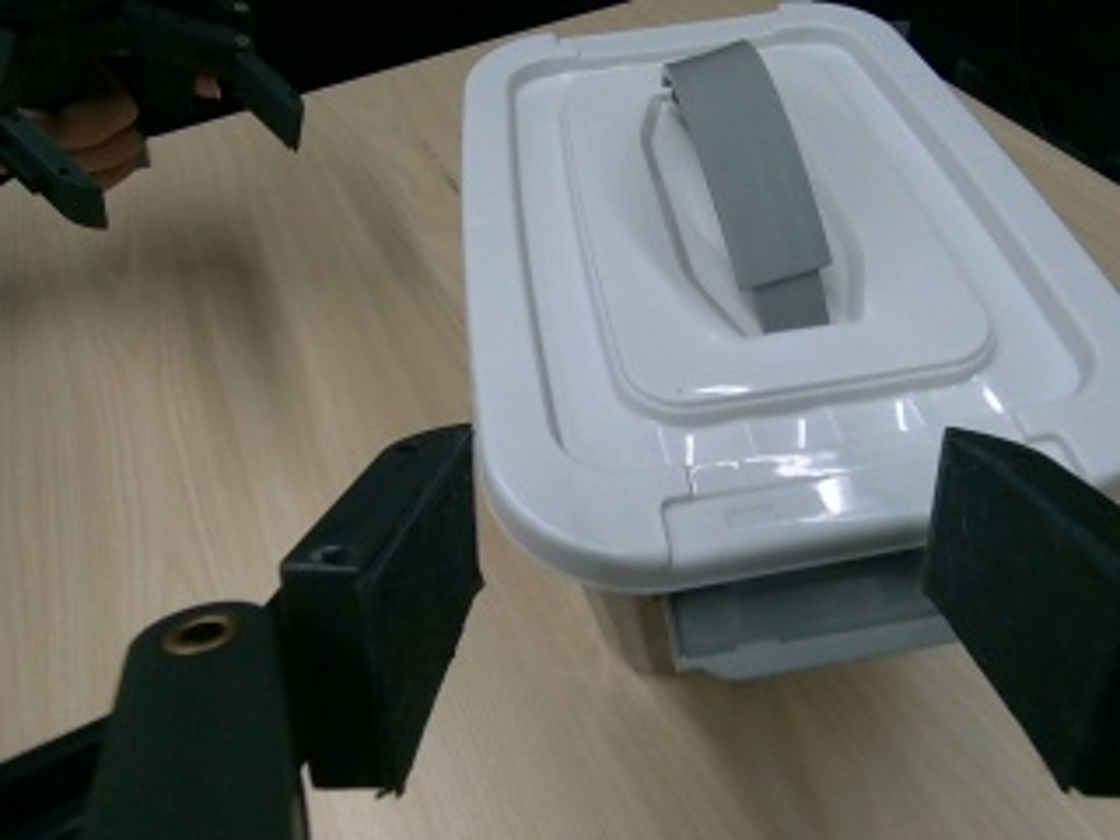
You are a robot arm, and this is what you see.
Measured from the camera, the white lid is 7.6 inches away.
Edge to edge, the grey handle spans 1.0 inches.
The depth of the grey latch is 6.8 inches.
